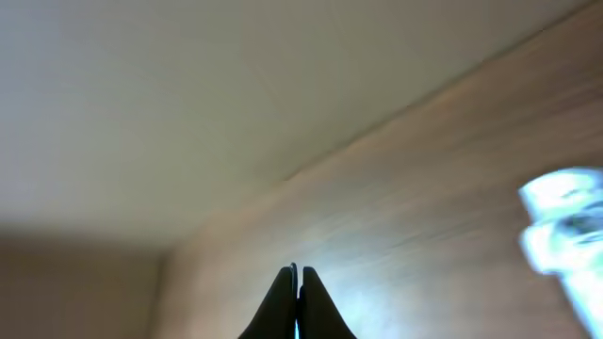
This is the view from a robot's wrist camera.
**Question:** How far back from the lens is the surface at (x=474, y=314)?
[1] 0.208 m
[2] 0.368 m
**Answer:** 2

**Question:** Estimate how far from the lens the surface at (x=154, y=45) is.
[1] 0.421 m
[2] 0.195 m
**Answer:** 1

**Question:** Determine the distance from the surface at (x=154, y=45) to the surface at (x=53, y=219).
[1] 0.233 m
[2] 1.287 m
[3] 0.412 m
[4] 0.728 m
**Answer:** 4

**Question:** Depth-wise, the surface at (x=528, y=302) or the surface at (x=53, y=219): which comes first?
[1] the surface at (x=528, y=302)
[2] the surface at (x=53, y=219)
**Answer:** 1

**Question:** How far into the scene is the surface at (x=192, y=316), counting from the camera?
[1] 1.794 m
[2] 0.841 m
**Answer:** 2

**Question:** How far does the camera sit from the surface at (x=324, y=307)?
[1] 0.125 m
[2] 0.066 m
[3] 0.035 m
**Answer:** 2

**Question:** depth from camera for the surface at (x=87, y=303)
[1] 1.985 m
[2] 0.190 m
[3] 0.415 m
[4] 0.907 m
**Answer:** 4

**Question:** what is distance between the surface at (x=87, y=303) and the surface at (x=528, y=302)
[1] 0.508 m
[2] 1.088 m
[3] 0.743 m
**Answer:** 2

